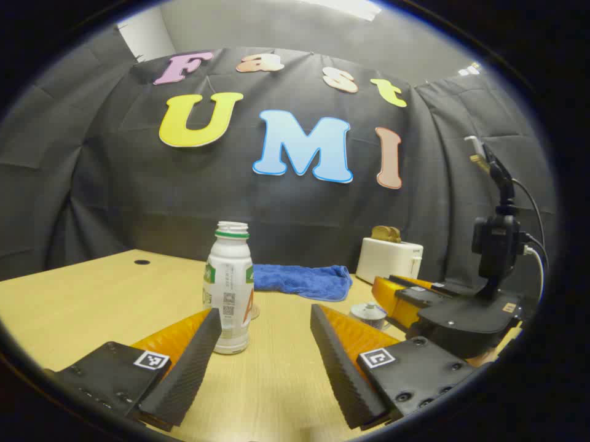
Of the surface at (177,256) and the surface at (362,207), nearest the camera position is the surface at (177,256).
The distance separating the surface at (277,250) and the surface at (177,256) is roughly 14.5 in.
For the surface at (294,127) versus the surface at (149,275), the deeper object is the surface at (294,127).
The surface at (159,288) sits 13.5 in from the camera.
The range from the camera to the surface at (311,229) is 27.1 in.
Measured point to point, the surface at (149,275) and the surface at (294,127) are 29.9 in apart.
